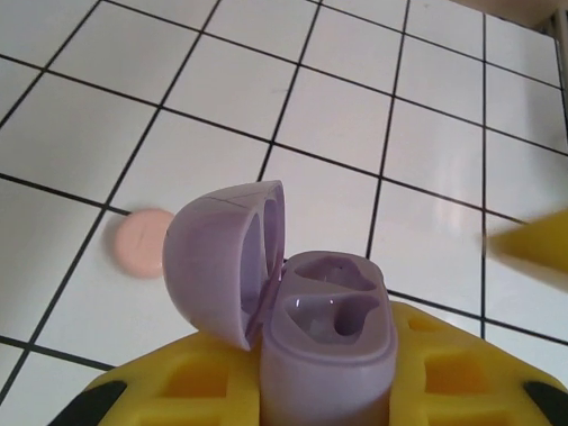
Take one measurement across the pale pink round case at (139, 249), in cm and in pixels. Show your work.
Actual size ≈ 4.5 cm
Edge pixels: (134, 275), (147, 209)
Size in the image = √((147 - 134)² + (275 - 209)²) = 67 px
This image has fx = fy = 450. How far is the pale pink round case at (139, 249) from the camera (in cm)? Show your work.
Depth = focal length · actual size / size in the image = 450 · 4.5 / 67 = 30.2 cm
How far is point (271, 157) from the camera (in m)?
0.379
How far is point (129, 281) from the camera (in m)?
0.302
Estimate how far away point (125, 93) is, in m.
0.377
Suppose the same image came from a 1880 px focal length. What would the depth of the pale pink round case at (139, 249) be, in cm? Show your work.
Depth = focal length · actual size / size in the image = 1880 · 4.5 / 67 = 126.3 cm
